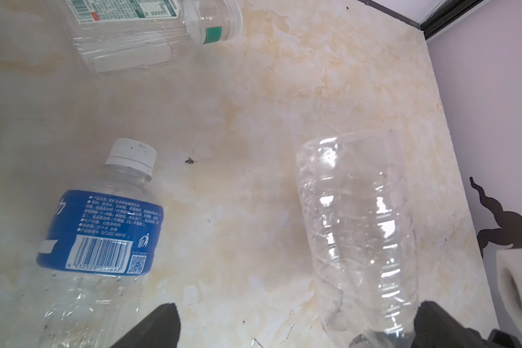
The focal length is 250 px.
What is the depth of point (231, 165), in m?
0.277
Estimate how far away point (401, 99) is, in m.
0.495
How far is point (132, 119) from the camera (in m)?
0.234
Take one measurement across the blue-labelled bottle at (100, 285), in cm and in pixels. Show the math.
Physical span: about 7.9 cm
Endpoints: (36, 262), (139, 299)
Span in the image = sqrt((139 - 36)^2 + (299 - 262)^2) = 109 px
